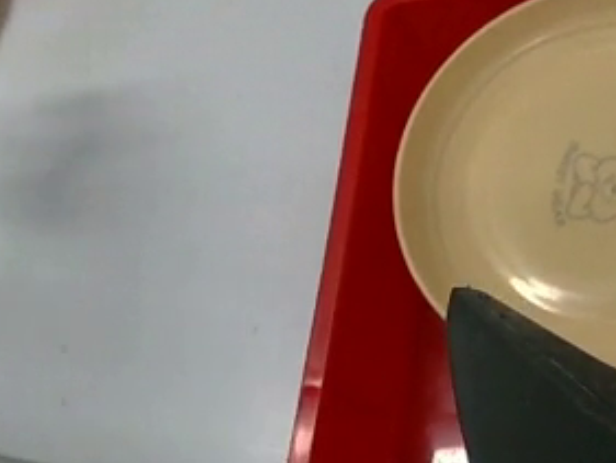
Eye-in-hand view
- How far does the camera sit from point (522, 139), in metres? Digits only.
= 0.458
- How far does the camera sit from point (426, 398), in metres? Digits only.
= 0.476
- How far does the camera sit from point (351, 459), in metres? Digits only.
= 0.435
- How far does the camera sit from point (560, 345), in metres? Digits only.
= 0.117
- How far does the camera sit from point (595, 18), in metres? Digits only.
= 0.442
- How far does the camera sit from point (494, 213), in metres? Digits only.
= 0.454
